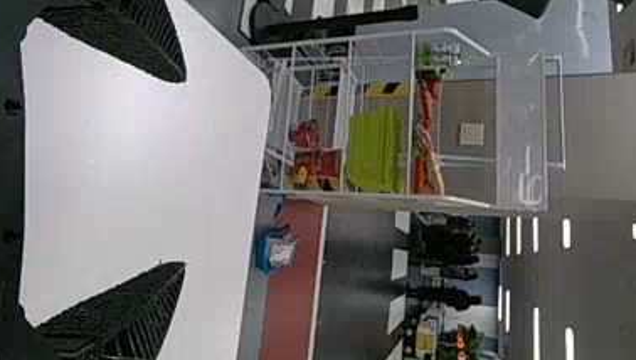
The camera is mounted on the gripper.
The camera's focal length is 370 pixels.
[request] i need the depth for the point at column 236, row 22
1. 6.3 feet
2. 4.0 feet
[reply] 1
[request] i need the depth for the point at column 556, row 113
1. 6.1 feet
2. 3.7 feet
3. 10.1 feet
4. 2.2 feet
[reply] 1
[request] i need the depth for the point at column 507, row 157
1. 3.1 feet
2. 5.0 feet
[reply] 2
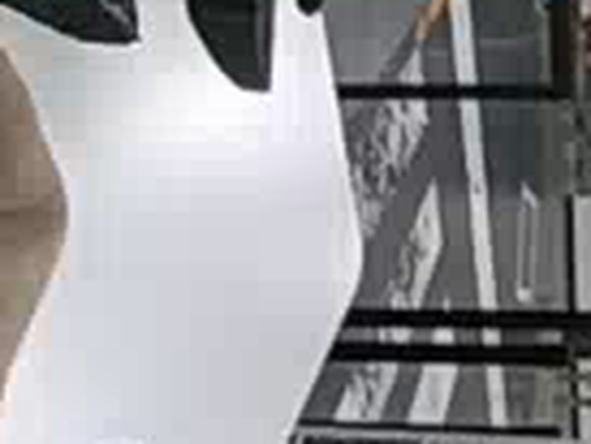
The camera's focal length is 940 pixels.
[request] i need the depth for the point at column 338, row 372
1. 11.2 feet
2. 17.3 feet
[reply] 1
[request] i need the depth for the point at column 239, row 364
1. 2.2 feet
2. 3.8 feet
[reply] 1
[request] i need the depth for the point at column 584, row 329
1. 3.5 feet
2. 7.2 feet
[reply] 2
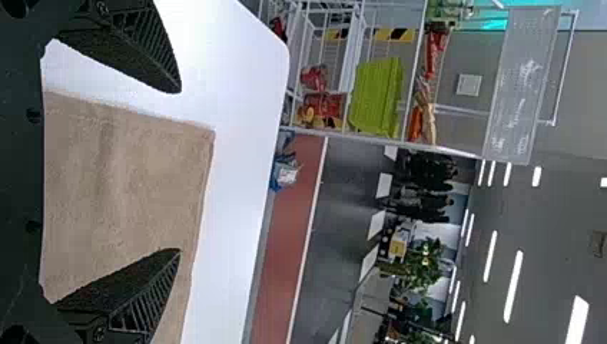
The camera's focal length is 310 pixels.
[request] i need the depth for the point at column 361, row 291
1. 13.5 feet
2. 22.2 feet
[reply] 2
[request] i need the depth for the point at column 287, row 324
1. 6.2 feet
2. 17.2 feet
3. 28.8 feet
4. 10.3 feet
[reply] 4
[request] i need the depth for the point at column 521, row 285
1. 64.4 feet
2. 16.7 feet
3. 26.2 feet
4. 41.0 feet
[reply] 2
